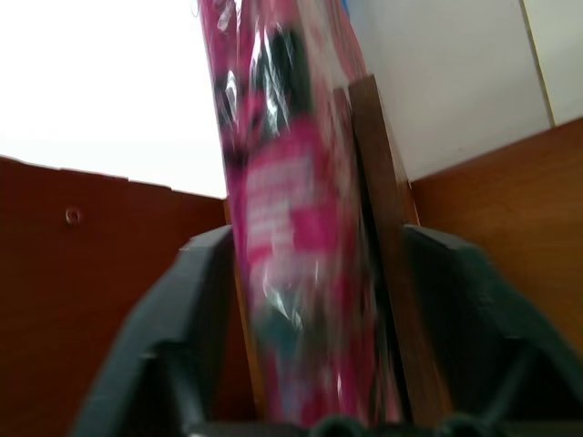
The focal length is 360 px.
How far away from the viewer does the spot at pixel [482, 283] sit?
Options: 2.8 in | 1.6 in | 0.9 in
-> 2.8 in
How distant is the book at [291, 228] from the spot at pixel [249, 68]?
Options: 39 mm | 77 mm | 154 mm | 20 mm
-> 39 mm
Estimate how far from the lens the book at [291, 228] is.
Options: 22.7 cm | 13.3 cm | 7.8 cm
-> 7.8 cm
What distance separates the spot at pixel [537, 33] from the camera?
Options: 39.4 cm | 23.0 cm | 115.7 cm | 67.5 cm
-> 23.0 cm
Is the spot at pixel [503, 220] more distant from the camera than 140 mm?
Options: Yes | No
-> Yes
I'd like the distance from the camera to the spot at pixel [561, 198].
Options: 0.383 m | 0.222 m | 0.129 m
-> 0.222 m
